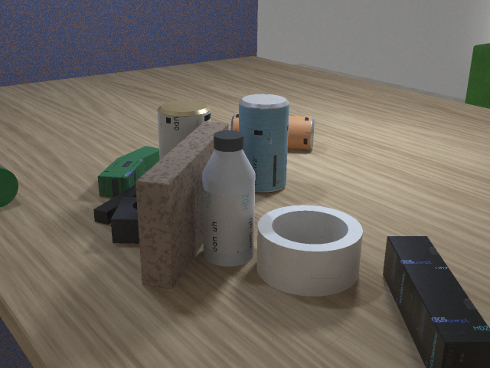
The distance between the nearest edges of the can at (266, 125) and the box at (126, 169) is 13 centimetres.
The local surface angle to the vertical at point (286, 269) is 0 deg.
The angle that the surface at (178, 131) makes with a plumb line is 0 deg.
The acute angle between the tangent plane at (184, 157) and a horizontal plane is 0 deg.
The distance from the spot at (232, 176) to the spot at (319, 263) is 12 centimetres.
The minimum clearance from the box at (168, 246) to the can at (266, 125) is 5 centimetres.
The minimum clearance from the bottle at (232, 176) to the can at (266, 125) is 14 centimetres.
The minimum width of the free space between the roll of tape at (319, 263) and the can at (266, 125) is 14 centimetres.
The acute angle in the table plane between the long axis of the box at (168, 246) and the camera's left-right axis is 76 deg.
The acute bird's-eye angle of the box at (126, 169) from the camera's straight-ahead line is 9 deg.
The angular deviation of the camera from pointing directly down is 68 deg.
